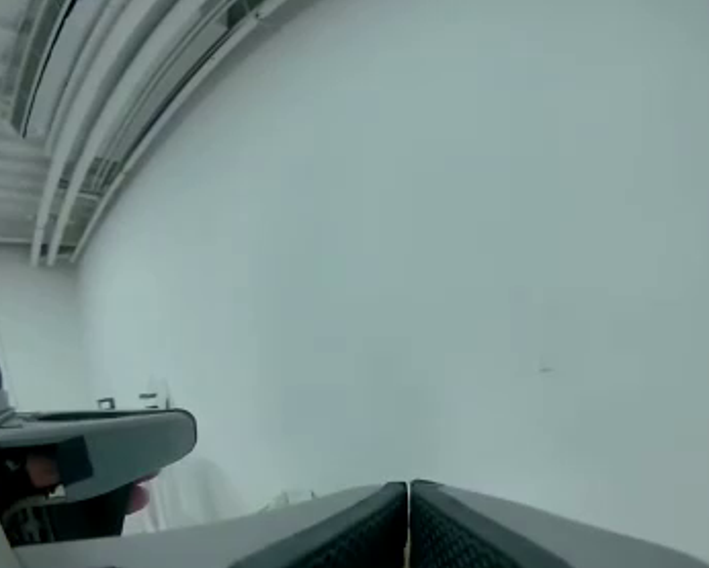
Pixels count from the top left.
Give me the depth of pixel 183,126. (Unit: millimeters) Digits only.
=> 1516
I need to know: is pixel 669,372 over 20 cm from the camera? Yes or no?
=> yes
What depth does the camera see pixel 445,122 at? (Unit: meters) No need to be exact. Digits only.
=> 0.72
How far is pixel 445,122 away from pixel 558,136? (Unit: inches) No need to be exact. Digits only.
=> 11
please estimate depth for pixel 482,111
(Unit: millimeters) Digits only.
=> 666
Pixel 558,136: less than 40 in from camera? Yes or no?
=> yes
